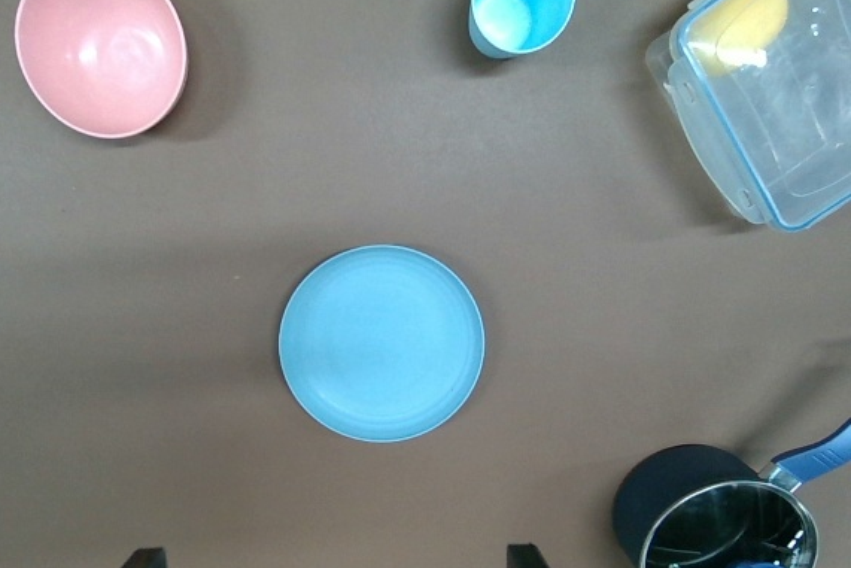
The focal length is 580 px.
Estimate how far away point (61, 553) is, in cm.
65.1
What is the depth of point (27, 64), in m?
0.470
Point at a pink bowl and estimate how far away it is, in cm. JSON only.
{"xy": [103, 55], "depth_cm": 50.0}
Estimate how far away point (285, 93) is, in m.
0.519
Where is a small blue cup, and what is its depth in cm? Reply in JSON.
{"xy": [520, 15], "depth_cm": 49.3}
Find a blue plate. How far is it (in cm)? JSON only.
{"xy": [382, 345], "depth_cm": 58.0}
